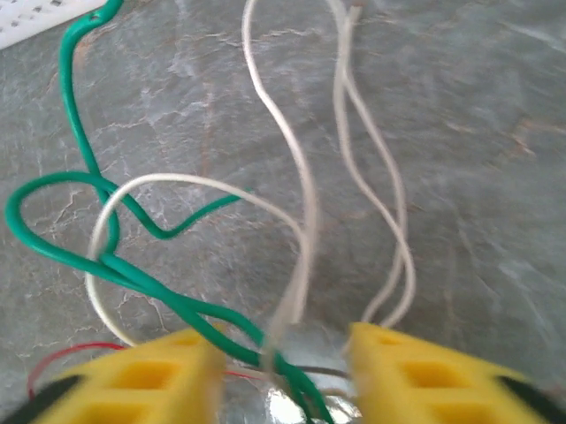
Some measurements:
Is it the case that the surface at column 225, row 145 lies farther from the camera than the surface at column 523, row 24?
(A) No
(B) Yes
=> B
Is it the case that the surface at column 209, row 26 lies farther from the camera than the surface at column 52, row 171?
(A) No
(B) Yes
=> A
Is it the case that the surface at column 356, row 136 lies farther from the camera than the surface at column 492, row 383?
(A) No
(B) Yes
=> B
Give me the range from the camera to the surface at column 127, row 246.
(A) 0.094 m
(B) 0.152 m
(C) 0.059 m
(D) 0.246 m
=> B
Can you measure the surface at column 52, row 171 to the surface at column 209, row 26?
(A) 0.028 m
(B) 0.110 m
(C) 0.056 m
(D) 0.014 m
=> B
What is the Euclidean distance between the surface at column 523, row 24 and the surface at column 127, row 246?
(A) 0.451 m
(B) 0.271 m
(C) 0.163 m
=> C
